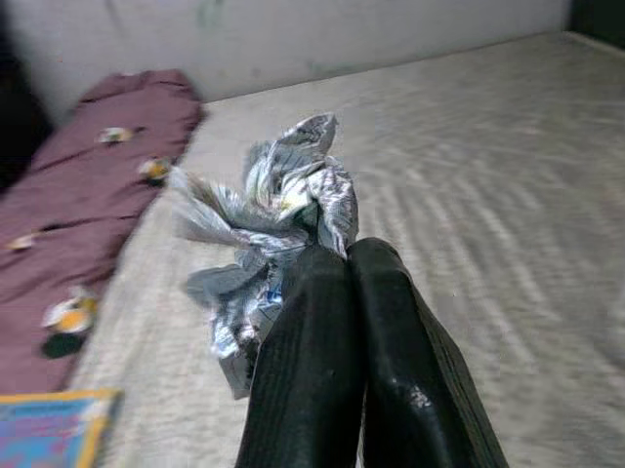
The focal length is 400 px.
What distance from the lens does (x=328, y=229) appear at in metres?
0.113

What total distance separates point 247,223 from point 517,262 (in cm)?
53.1

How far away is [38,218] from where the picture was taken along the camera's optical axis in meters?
0.870

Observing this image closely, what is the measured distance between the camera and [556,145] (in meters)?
0.777

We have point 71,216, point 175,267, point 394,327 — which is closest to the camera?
point 394,327

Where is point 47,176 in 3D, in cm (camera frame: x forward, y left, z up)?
(103.0, 69.5, 14.7)

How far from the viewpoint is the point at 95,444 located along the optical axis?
450mm

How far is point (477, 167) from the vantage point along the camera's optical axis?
0.763m

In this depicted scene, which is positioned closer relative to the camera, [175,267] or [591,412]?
[591,412]

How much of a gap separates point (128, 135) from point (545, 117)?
3.553 ft

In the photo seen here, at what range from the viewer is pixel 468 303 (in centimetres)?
51.6

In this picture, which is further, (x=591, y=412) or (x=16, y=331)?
(x=16, y=331)

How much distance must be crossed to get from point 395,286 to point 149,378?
0.535 meters

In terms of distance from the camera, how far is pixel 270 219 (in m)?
0.123

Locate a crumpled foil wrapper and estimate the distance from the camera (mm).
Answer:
[269,219], 123 mm

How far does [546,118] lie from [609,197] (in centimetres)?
30.5

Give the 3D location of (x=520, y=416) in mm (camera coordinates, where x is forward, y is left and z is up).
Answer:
(397, -206, -183)

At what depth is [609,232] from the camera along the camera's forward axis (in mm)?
572
